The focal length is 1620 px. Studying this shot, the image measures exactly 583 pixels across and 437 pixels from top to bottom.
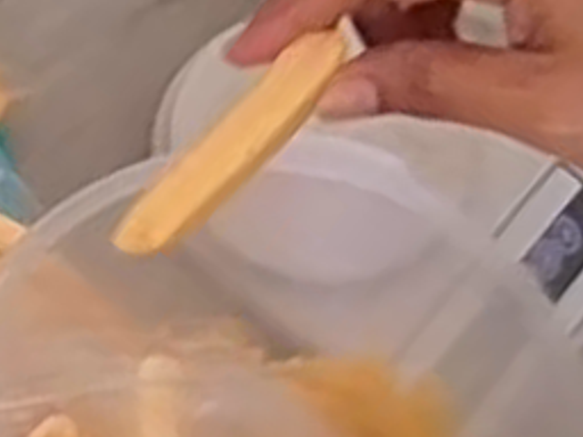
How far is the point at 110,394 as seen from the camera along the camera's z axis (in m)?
0.42

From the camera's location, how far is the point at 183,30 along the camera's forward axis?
0.75m

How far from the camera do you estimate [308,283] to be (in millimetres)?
701

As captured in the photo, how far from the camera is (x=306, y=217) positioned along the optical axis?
686 mm

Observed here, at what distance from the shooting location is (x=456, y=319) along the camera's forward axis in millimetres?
697

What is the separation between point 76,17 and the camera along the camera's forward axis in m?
0.78

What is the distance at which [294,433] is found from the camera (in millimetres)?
606

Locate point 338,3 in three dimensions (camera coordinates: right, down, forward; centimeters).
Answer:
(1.1, -5.3, 40.6)

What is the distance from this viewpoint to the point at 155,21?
764 mm

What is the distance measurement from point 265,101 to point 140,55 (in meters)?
0.35

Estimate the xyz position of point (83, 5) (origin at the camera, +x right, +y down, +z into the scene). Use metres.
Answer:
(-0.101, -0.104, 0.785)

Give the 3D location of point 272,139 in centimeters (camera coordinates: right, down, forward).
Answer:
(-0.5, -2.0, 41.1)

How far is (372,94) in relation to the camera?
413 millimetres
